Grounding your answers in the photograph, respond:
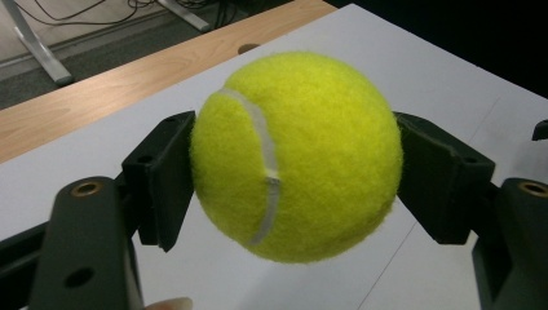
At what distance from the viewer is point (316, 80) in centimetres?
6.8

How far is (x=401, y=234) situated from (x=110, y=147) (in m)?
0.29

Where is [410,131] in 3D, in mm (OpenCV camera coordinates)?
(44, -8, 90)

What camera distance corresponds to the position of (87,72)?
4.455 ft

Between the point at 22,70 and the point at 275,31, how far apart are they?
144.9 cm

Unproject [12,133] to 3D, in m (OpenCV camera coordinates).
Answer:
(-0.283, -0.023, 0.301)

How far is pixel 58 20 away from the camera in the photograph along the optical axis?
1.61m

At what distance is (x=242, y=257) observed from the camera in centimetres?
22.6

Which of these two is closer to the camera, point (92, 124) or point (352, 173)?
point (352, 173)

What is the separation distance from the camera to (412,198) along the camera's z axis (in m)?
0.09

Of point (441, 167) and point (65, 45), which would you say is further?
point (65, 45)

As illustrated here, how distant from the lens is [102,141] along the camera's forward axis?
0.28 metres

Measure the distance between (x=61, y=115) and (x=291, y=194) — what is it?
0.36m

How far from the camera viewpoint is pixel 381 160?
2.68 inches

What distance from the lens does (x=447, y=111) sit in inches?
14.83

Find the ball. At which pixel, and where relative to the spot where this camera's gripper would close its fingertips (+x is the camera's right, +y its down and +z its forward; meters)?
(294,155), offset (0.000, 0.005, -0.045)

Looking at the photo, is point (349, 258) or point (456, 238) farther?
point (349, 258)

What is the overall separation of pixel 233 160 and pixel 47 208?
0.816 feet
